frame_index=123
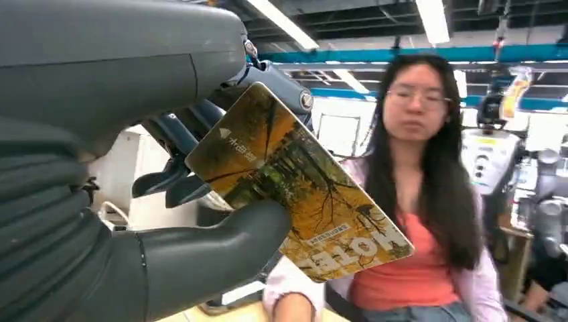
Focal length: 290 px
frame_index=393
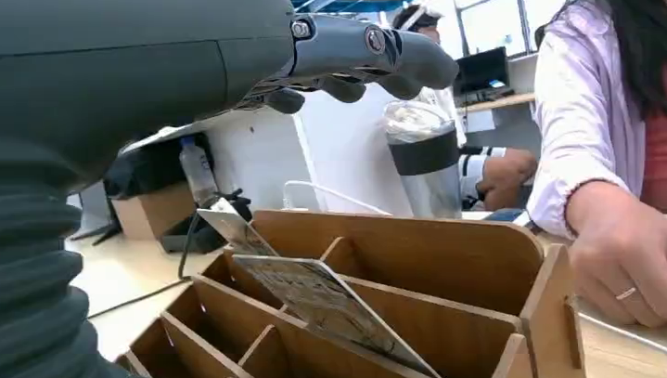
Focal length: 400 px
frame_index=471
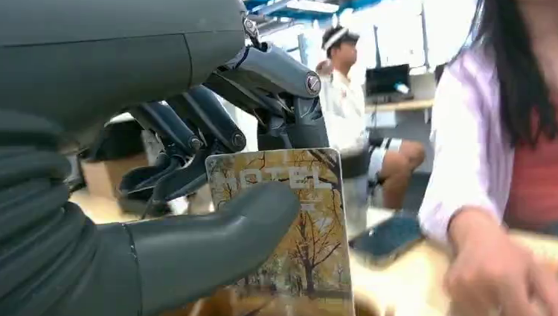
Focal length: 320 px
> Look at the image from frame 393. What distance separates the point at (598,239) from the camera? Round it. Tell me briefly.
Looks like 26 cm.
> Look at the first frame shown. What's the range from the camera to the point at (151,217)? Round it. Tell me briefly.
48 cm or so.
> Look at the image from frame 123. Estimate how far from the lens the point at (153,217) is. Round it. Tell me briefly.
Depth: 48 cm.
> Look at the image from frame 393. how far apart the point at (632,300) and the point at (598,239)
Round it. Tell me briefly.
Close to 4 cm.
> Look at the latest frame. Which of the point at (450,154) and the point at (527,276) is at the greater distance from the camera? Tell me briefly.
The point at (450,154) is further.
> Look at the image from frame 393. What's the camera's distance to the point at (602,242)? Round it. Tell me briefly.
Its depth is about 26 cm.
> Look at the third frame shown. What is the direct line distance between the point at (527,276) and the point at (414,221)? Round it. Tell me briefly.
The distance is about 21 cm.
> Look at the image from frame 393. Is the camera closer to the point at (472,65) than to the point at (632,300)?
no
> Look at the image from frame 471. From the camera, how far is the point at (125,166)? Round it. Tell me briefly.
Close to 101 cm.
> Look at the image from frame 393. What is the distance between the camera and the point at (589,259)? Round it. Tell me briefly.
26 cm from the camera.
